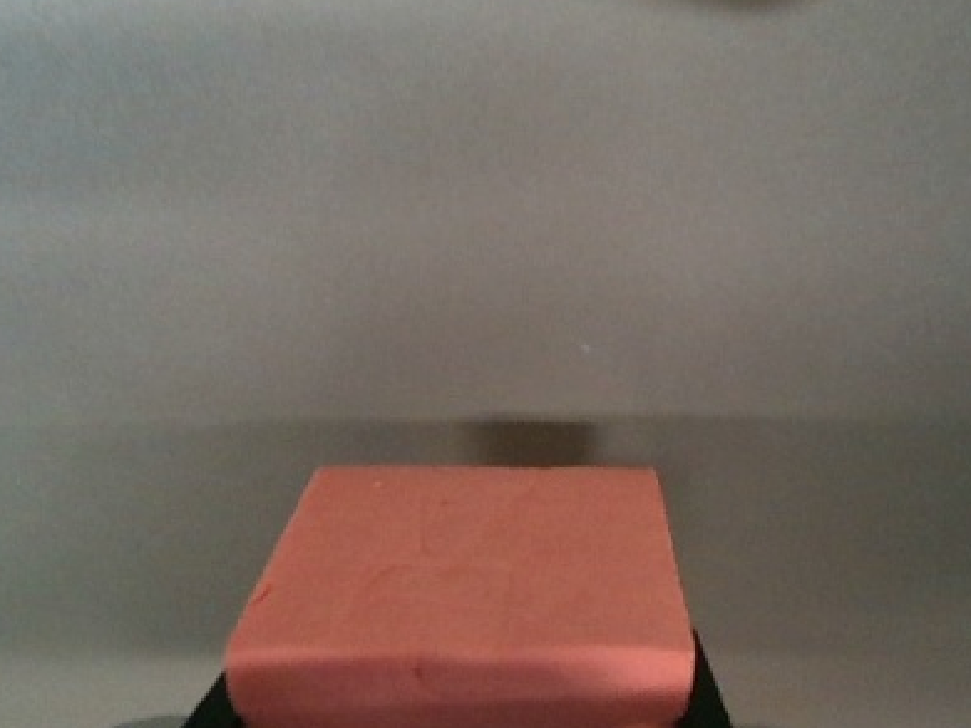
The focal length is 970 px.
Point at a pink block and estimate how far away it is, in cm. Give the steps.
Location: (460, 659)
Edges: (232, 694), (686, 694)
Size in the image = 686 − 232 = 454 px
Actual size ≈ 5.9 cm
Distance = focal length × actual size ÷ size in the image = 970 × 5.9 ÷ 454 = 12.6 cm
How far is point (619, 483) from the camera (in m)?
0.17
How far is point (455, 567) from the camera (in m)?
0.14
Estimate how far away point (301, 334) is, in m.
0.20
